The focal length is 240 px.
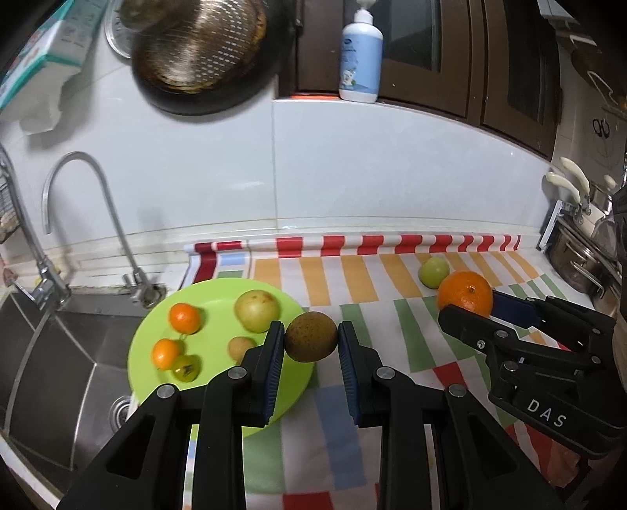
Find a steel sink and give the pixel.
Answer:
(50, 352)

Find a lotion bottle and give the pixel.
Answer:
(360,54)

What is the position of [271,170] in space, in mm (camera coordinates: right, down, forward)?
(-57, -140, 327)

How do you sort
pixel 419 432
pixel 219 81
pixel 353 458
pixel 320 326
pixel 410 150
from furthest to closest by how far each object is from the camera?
pixel 410 150, pixel 219 81, pixel 353 458, pixel 320 326, pixel 419 432

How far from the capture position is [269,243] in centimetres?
37.0

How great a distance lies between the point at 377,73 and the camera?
0.843 feet

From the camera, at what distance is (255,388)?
0.07m

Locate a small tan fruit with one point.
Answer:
[240,348]

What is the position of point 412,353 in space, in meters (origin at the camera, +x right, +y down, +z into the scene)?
(0.121, 0.103, 0.255)

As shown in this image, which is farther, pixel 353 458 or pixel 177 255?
pixel 177 255

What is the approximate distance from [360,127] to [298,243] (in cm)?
20.0

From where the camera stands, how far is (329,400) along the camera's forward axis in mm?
213

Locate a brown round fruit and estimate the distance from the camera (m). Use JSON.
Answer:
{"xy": [311, 336], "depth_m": 0.109}

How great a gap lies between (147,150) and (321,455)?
1.450 ft

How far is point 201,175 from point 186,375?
0.893ft

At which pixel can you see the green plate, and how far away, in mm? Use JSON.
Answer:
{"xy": [214, 294], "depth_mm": 307}

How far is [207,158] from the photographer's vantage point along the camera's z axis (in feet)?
0.99

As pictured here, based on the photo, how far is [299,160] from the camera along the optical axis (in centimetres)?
32.3

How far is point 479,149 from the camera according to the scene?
320 mm

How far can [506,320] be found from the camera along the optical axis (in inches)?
5.04

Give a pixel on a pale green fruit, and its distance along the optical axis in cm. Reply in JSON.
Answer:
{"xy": [256, 310], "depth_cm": 24.7}

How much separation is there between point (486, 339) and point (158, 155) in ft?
1.39

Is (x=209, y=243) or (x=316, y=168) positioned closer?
(x=316, y=168)
